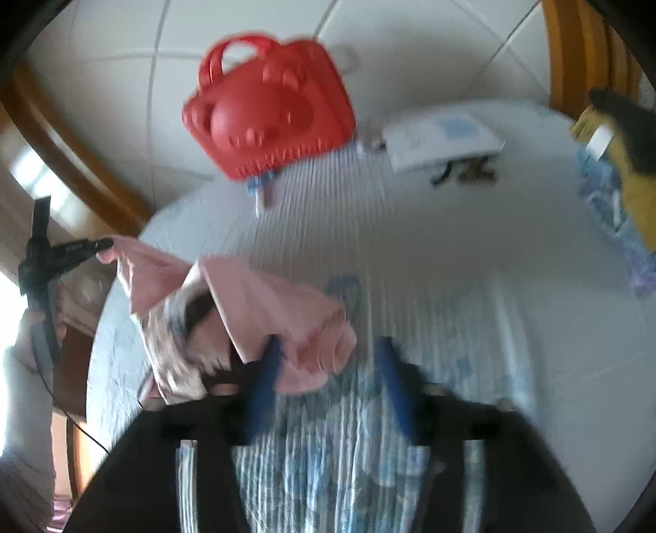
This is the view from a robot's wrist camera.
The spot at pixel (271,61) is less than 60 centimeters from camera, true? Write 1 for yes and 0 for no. 1
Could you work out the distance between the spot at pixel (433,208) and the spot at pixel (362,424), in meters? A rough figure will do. 0.26
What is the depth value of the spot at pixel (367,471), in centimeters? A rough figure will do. 17
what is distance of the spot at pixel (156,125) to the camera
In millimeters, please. 539
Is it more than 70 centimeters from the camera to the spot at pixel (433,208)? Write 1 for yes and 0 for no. 0
